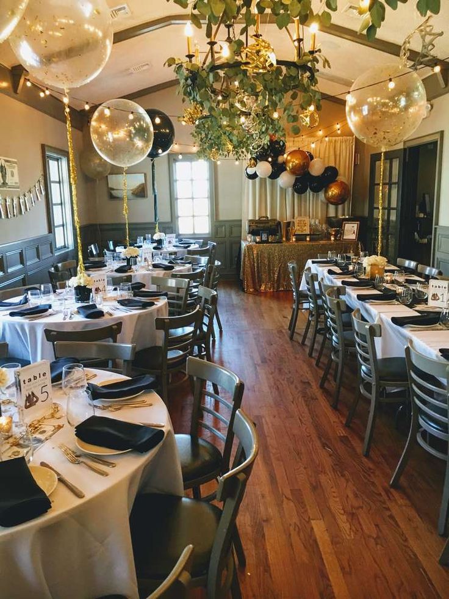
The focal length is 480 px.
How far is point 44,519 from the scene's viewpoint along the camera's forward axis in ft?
4.56

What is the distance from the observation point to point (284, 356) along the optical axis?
17.6 feet

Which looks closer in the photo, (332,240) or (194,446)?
(194,446)

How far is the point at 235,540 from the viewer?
2307mm

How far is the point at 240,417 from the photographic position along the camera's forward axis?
1.85 m

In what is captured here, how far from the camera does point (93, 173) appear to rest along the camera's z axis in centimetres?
908

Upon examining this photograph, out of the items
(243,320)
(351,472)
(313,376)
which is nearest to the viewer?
(351,472)

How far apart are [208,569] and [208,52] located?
8.96 feet

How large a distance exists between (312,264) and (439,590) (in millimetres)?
4682

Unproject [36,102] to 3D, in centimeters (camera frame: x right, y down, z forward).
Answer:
(-266, -278, 684)

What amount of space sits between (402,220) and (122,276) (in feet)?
17.7

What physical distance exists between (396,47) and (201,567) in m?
6.92

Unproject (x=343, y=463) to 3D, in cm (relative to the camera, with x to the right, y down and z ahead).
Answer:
(78, 108, 318)

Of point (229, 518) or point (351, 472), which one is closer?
point (229, 518)

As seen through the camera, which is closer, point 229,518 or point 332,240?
point 229,518

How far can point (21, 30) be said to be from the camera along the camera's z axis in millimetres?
2248

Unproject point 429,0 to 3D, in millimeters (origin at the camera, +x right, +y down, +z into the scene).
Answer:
(643, -936, 1514)

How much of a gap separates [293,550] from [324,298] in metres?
2.48

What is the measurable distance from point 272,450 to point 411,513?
0.99m

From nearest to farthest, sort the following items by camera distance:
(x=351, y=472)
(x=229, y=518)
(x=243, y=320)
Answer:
(x=229, y=518) → (x=351, y=472) → (x=243, y=320)

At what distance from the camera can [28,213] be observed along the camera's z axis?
6.55 meters

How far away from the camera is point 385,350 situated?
3674mm

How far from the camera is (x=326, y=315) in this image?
4.62m
